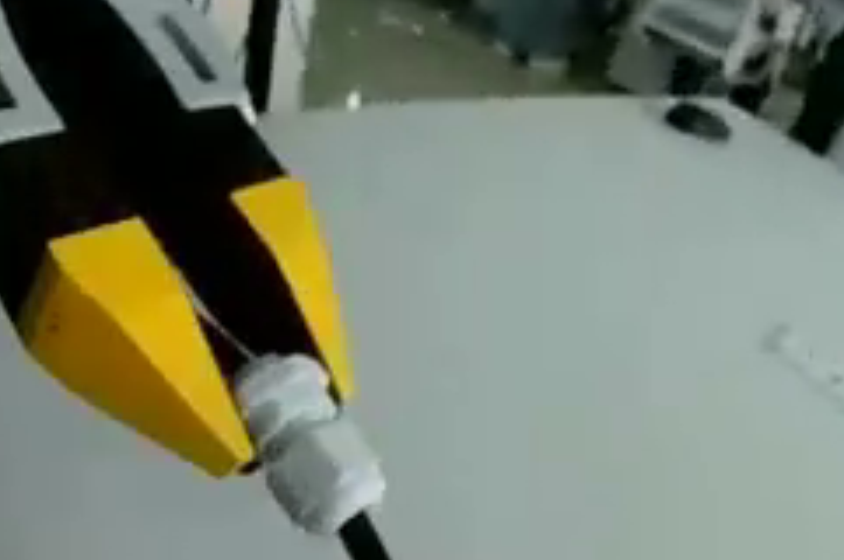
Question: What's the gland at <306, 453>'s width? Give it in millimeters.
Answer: 18 mm

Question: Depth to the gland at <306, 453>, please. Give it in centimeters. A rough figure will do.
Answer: 12 cm

